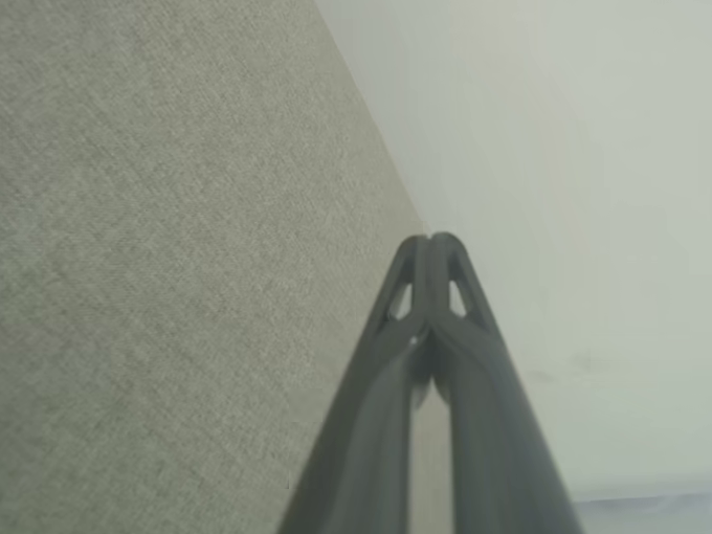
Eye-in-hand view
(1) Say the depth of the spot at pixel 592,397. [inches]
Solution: 37.0
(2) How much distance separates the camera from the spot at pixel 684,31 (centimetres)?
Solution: 49.0
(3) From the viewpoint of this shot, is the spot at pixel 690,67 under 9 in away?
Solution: No.
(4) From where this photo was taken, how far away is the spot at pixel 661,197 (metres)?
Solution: 0.632
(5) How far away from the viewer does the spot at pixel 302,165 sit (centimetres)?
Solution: 28.1
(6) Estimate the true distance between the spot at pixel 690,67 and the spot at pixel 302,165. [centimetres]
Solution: 50.4
